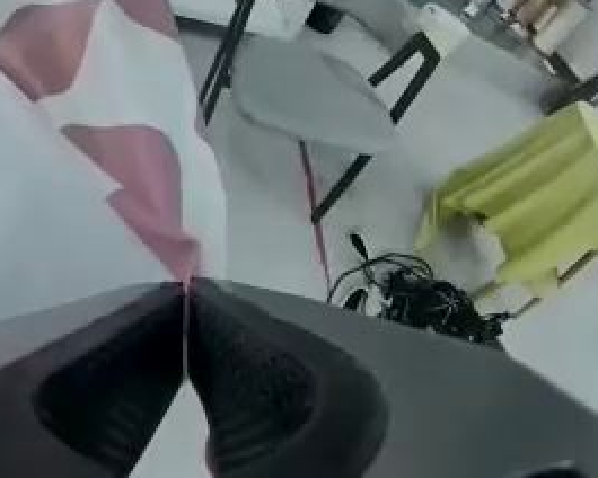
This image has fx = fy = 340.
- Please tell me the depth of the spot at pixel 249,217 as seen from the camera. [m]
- Maybe 1.105 metres.
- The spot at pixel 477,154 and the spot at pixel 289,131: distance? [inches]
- Best guess: 70.4 inches.
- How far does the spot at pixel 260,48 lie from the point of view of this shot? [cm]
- The camera is 75.1 centimetres from the spot at pixel 260,48.
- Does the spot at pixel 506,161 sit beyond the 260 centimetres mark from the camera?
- Nope
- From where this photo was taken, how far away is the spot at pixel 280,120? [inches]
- Estimated at 26.7 inches.
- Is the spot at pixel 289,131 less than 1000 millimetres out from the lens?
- Yep
